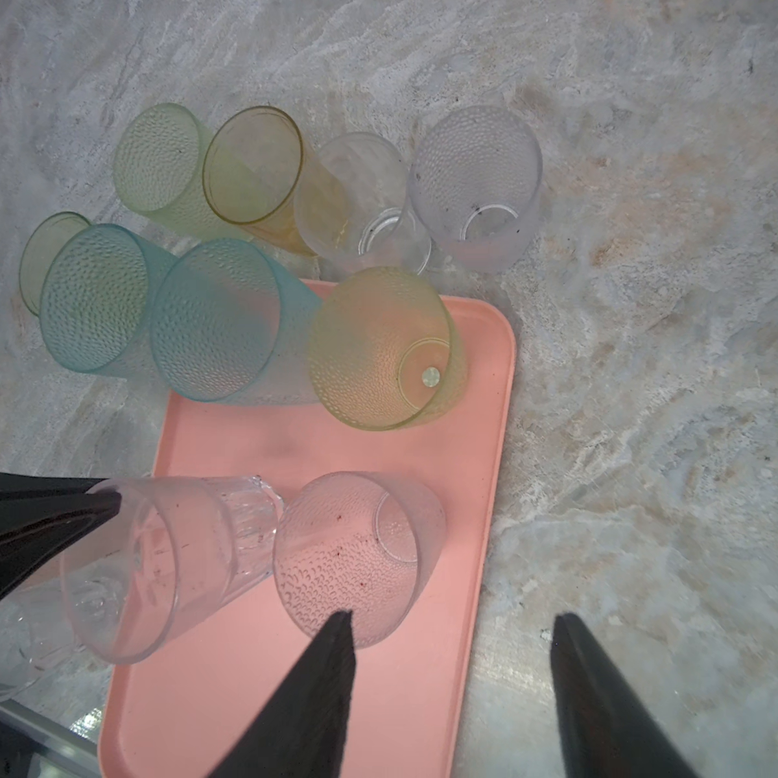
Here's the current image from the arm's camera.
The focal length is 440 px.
Query: Estimate the vertical offset, in the end effector's frame, from the end-effector axis to the salmon-pink tray at <185, 701>. Report lengths in mm. Roughly is fine.
Result: 260 mm down
Query: Is it a move to the right to line the TCP up with the salmon-pink tray at <185, 701>? True or false?
Result: False
Query: How far forward must the end effector still travel before its fingertips draw even with the salmon-pink tray at <185, 701> in mm? Roughly is fine.
Result: 137 mm
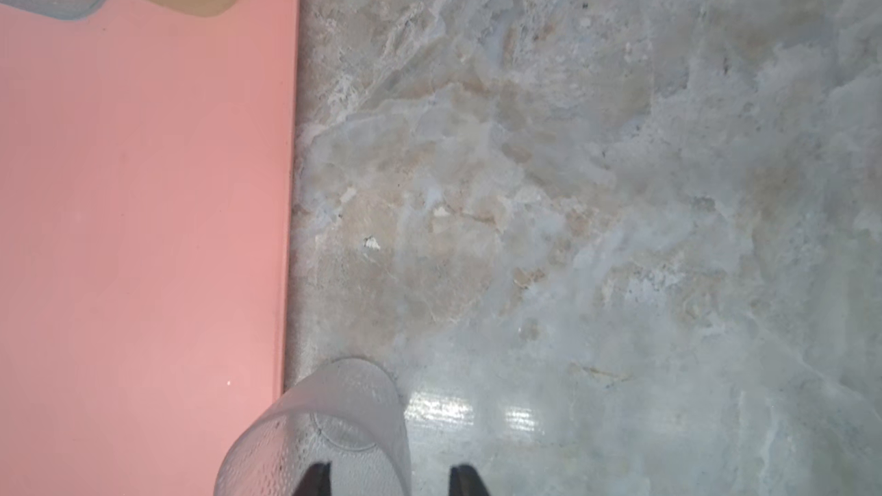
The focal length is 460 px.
Query: Is it a move to the right to line the TCP up with the salmon-pink tray at <76, 157>? True or false?
Result: False
Query: How far forward must the end effector still travel before its fingertips draw even with the salmon-pink tray at <76, 157> in mm? Roughly is fine.
Result: 206 mm
